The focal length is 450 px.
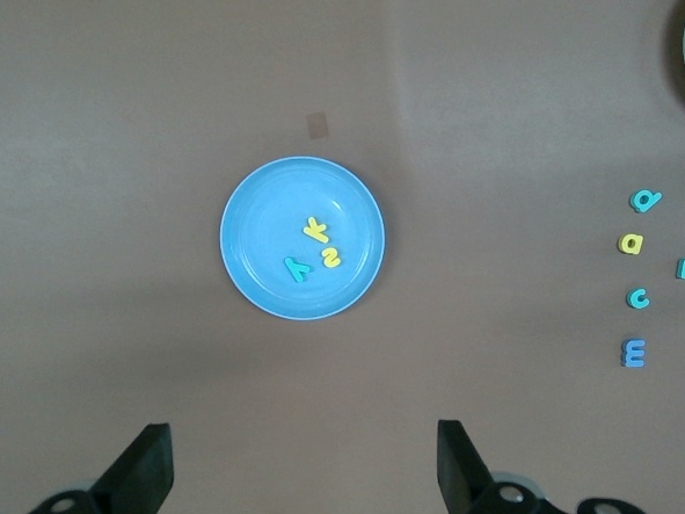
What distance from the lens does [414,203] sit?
22.07 inches

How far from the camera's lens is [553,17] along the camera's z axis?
534mm

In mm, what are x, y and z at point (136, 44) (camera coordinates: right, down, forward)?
(-246, -253, 529)

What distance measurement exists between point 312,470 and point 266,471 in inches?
2.48

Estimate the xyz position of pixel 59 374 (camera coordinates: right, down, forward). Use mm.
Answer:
(-373, 155, 580)

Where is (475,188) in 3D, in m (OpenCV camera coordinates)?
(0.165, -0.085, 0.559)

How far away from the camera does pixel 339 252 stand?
0.56 meters

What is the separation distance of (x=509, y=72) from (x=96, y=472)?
29.35 inches

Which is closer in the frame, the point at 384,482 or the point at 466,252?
the point at 466,252

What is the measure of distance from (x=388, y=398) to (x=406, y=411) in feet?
0.10

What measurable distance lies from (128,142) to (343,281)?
1.034 feet

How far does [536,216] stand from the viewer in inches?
22.26

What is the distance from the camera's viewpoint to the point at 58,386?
0.58 meters

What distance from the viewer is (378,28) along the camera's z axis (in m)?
0.53

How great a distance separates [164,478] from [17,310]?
0.56 metres

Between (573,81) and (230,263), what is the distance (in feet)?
1.54

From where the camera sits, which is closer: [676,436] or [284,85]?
[284,85]

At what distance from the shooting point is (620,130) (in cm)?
55.3

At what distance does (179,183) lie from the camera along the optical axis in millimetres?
551

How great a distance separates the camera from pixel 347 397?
591 mm

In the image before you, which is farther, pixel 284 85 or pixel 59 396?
pixel 59 396
